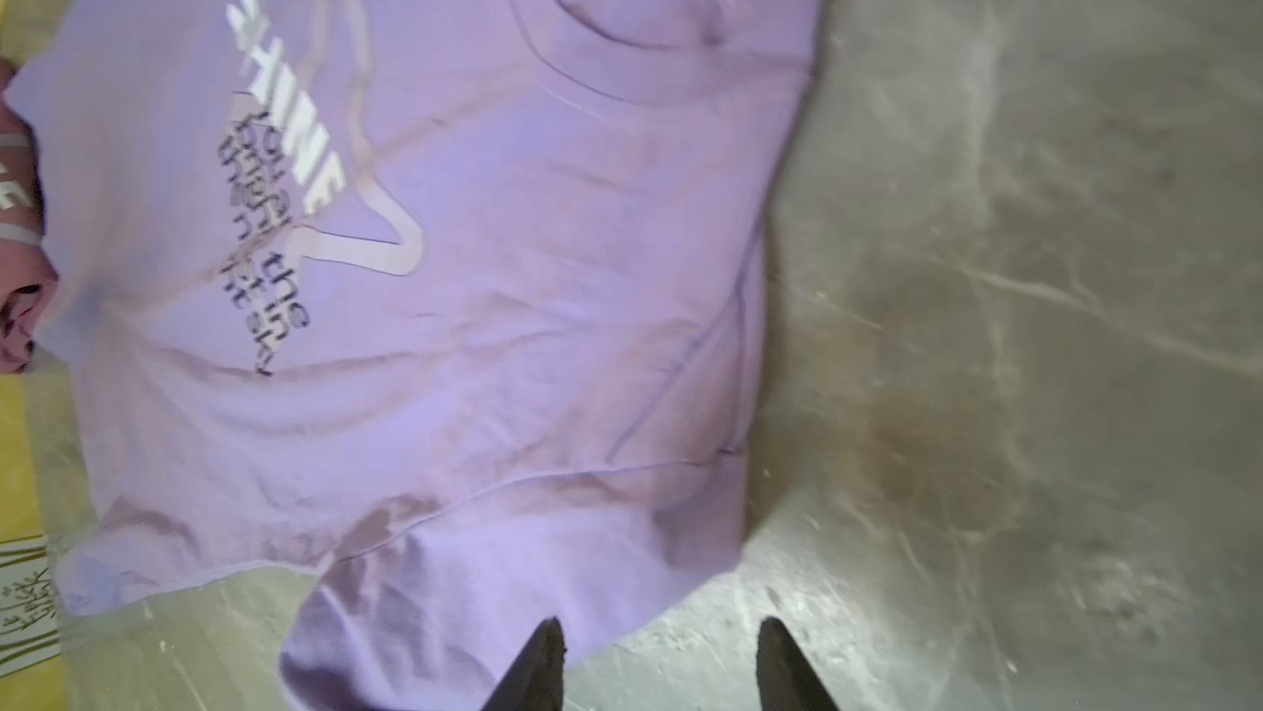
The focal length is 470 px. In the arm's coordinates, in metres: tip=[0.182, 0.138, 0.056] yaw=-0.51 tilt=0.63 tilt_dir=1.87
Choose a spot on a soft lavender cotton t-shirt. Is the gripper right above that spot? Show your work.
Soft lavender cotton t-shirt: pixel (407, 180)
Spot straight below the gripper: (726, 548)
Error right in the picture ≈ -0.128 m
Error up in the picture ≈ 0.119 m
Picture right, in the arm's axes = (cos(yaw), sin(yaw)) = (cos(-0.51), sin(-0.51)) = (0.873, -0.488)
Picture up, in the arm's axes = (-sin(yaw), cos(yaw)) = (0.488, 0.873)
Move = error right × picture right + error up × picture up = -0.128 × (0.873, -0.488) + 0.119 × (0.488, 0.873) = (-0.054, 0.166) m
New position = tip + move = (0.182, 0.138) + (-0.054, 0.166) = (0.128, 0.304) m
Distance to move = √((-0.054)² + 0.166²) = 0.175 m
Lined up (within 0.02 m)? 0.175 ≥ 0.02, so no
